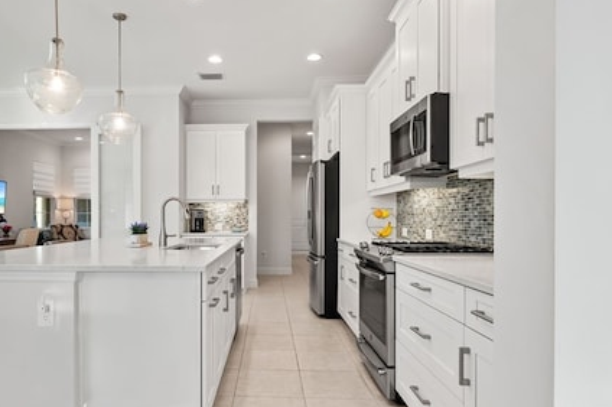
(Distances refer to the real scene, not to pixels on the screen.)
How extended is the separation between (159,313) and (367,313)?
151 cm

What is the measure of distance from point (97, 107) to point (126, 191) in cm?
125

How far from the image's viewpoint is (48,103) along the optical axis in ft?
8.45

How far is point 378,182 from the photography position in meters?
3.80

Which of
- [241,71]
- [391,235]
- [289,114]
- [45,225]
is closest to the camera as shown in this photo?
[391,235]

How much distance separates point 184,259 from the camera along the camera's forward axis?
2.06m

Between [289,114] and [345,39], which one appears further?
[289,114]

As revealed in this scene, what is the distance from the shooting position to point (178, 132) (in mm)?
5520

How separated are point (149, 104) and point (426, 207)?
3.98 metres

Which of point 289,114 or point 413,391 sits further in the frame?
point 289,114

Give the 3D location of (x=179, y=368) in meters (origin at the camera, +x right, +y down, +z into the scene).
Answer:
(-0.60, 0.79, 1.83)

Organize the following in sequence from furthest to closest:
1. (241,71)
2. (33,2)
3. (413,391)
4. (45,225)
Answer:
1. (45,225)
2. (241,71)
3. (33,2)
4. (413,391)

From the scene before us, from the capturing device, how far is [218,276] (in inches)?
92.1

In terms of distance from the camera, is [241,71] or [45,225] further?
[45,225]

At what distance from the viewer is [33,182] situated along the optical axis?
810cm

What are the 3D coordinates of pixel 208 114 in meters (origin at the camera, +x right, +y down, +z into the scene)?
(-1.57, -1.39, 6.32)

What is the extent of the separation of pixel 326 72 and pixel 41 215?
23.7ft

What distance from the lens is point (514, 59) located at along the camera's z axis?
79 centimetres

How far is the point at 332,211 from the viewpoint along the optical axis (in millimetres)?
4403

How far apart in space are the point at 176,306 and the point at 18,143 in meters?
8.02

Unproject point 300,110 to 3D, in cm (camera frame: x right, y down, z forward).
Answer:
(-12, -142, 639)

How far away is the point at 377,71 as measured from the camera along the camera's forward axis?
383cm

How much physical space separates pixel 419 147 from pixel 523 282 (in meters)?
1.83
